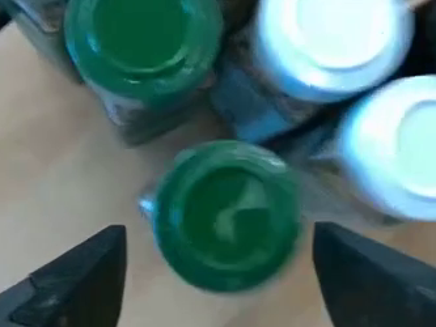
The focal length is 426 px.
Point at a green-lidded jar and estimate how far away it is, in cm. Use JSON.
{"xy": [227, 217], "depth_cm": 11.9}
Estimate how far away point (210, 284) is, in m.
0.116
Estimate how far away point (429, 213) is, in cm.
12.7
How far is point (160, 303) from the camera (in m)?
0.225
